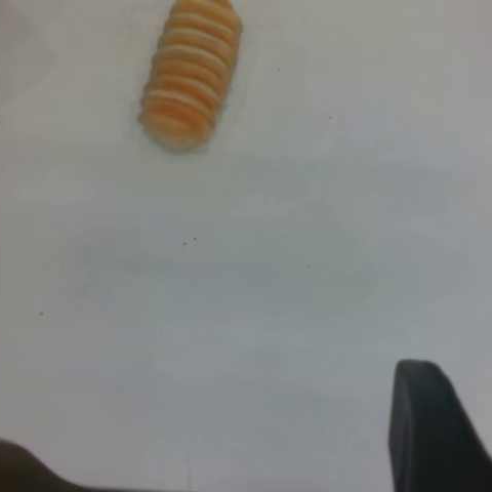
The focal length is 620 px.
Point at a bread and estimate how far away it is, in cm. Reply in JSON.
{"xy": [190, 73], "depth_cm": 48.3}
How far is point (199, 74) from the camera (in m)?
0.484
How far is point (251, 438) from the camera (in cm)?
40.8
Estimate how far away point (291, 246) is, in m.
0.468
